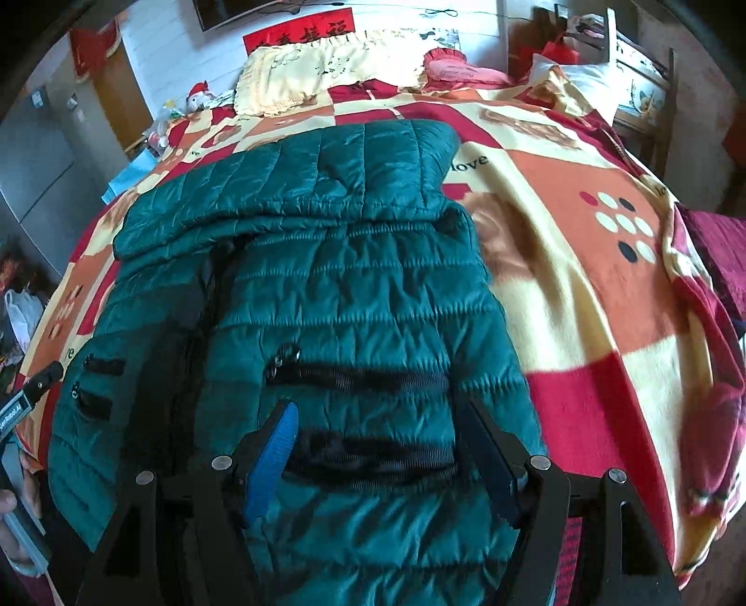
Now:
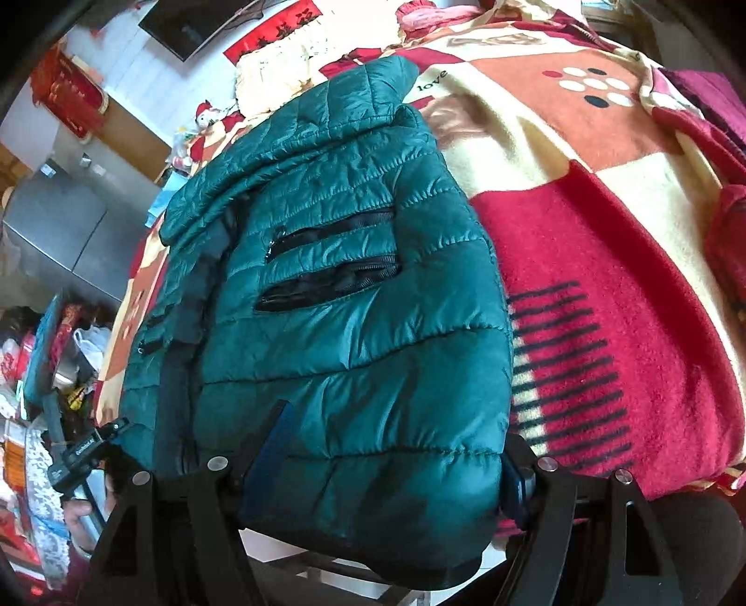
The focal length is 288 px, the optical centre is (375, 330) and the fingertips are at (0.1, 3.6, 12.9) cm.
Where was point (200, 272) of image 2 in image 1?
[167, 345]
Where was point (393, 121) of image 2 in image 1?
[439, 220]
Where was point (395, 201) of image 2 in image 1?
[454, 371]
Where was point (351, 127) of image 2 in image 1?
[391, 213]
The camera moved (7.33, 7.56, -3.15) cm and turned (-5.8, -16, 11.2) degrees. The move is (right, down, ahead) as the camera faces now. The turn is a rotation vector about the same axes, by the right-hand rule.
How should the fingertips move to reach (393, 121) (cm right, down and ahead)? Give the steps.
In image 1: (439, 220)
Lens distortion: large, but it has little effect on this depth
With the camera's turn undone = (439, 220) rotated by (5.8, 16, -11.2) degrees = (506, 151)
Parallax in x = 506 - 393 = 113 px
Pixels from centre = 506 - 375 = 131 px
Depth = (focal length · move right - pixels from centre · move ahead) / parallax = (288 · 7.33 - 131 · (-3.15)) / 113 = (2111.04 - (-412.65)) / 113 = 2523.69 / 113 = 22.3 cm
Right of the camera ≈ 1.7 cm
Down from the camera ≈ -20.1 cm
From the fingertips = (right, down, depth) - fingertips = (1.7, -20.1, 22.3) - (0.1, 3.6, 12.9) = (1.6, -23.7, 9.4) cm
Between the fingers? no
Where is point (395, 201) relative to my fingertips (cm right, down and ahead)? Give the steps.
In image 1: (454, 371)
Lens distortion: small
With the camera's turn undone = (454, 371) rotated by (5.8, 16, -11.2) degrees = (554, 318)
Parallax in x = 554 - 395 = 159 px
Pixels from centre = 554 - 375 = 179 px
Depth = (focal length · move right - pixels from centre · move ahead) / parallax = (288 · 7.33 - 179 · (-3.15)) / 159 = (2111.04 - (-563.85)) / 159 = 2674.89 / 159 = 16.8 cm
Right of the camera ≈ 1.3 cm
Down from the camera ≈ -8.1 cm
From the fingertips = (right, down, depth) - fingertips = (1.3, -8.1, 16.8) - (0.1, 3.6, 12.9) = (1.2, -11.7, 3.9) cm
Between the fingers? no
